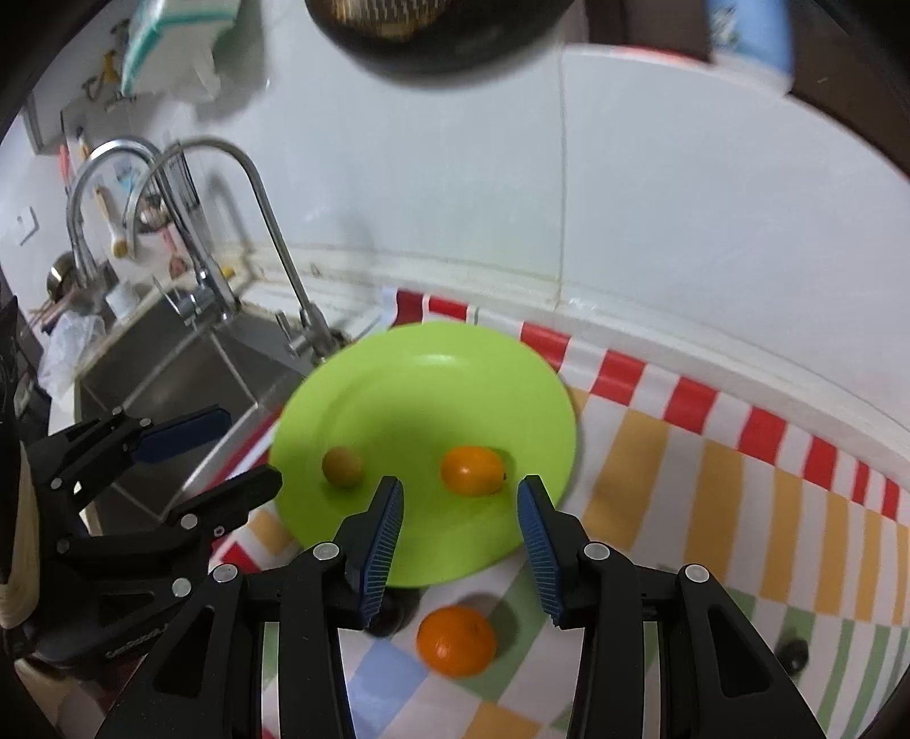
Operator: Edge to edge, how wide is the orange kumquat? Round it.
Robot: 4 cm
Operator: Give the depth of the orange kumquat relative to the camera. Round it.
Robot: 19 cm
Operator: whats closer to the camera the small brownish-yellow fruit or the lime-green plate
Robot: the small brownish-yellow fruit
